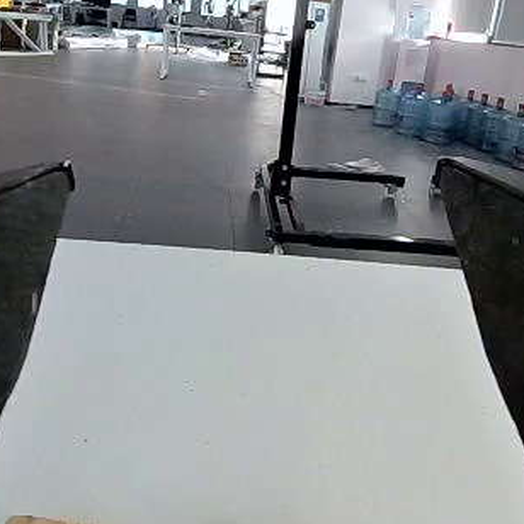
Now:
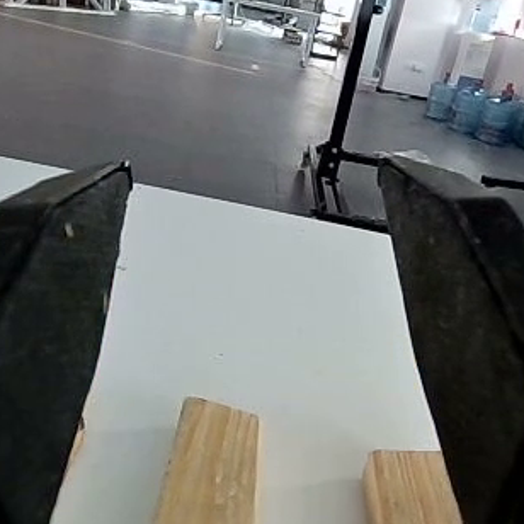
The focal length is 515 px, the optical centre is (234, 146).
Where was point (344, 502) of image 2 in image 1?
out of view
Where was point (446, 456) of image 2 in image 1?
on the gripper
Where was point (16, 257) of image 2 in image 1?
on the gripper
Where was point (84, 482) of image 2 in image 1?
out of view
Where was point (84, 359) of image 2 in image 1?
on the gripper
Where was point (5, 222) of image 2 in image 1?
on the gripper
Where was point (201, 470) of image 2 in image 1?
out of view
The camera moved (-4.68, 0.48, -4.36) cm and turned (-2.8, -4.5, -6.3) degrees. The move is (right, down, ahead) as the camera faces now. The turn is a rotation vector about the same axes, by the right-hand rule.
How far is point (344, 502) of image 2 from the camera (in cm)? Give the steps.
In image 1: out of view, so can't triangulate
Depth ≈ 21.8 cm
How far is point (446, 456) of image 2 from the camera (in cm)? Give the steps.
In image 1: it moves with the camera, so can't triangulate
Depth ≈ 7.3 cm
